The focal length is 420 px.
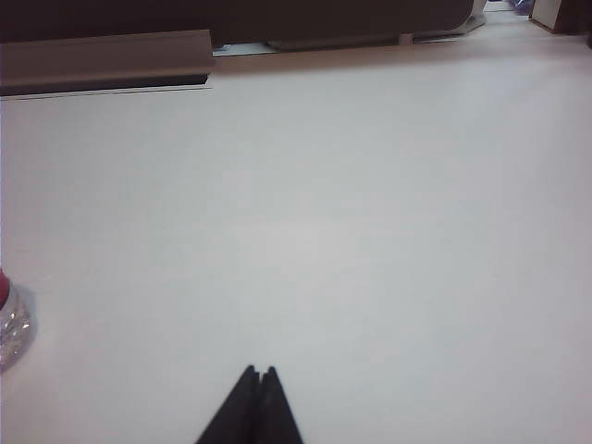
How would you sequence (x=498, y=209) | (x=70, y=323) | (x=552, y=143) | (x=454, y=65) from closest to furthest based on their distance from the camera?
(x=70, y=323) → (x=498, y=209) → (x=552, y=143) → (x=454, y=65)

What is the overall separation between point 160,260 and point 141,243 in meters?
0.03

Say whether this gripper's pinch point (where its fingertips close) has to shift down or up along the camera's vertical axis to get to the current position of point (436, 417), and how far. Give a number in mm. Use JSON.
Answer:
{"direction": "down", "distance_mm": 61}

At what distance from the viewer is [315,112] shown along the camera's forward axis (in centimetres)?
52.0

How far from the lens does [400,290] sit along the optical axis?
0.28m

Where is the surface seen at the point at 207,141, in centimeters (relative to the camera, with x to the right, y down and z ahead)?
(-10.5, -8.9, 47.3)

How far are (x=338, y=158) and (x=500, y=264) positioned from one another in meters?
0.19

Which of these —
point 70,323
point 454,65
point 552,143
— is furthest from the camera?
point 454,65

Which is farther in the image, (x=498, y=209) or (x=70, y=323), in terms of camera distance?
(x=498, y=209)

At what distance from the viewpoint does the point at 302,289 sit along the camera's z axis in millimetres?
284

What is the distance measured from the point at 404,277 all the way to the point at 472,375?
3.06 inches

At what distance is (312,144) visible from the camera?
1.477 feet

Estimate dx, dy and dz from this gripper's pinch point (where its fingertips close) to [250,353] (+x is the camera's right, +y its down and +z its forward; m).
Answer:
(-0.021, 0.040, 0.149)

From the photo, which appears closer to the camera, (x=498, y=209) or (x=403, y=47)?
(x=498, y=209)

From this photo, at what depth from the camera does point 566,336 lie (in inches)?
9.59

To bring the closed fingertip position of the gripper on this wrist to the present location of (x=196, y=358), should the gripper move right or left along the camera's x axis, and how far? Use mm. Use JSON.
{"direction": "left", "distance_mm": 52}

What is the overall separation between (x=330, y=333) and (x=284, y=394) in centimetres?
4.7

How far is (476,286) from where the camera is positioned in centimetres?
27.7

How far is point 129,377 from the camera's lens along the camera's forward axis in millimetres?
238

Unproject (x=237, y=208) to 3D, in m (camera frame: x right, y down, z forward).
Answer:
(-0.055, -0.010, 0.364)

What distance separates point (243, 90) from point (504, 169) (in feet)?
1.20

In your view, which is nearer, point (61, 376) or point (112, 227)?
point (61, 376)

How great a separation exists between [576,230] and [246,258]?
24.8 cm

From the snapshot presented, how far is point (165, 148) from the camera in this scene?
1.522 feet

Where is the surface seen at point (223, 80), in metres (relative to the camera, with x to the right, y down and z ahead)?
(-0.117, -0.209, 0.632)

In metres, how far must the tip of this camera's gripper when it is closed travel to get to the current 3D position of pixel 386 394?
0.15

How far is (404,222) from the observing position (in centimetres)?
33.5
